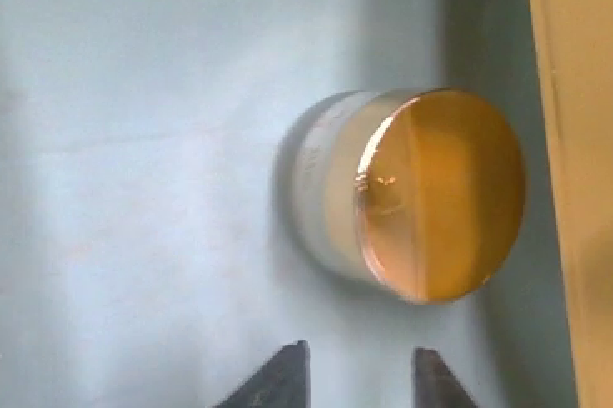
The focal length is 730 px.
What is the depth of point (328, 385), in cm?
22.6
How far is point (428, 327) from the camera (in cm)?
24.2
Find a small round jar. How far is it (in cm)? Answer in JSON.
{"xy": [408, 190], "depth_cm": 17.8}
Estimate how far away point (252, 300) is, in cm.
21.0
